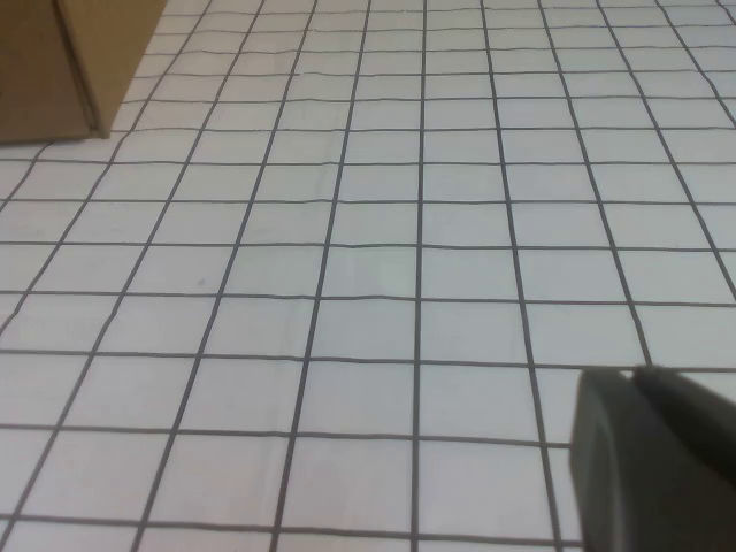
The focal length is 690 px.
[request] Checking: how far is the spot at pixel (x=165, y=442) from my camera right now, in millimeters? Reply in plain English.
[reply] I'd say 275mm.
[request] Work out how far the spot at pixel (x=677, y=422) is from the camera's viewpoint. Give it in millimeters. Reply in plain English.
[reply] It's roughly 93mm from the lens.
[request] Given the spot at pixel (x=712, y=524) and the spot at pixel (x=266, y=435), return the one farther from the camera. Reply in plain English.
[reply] The spot at pixel (x=266, y=435), I'd say.
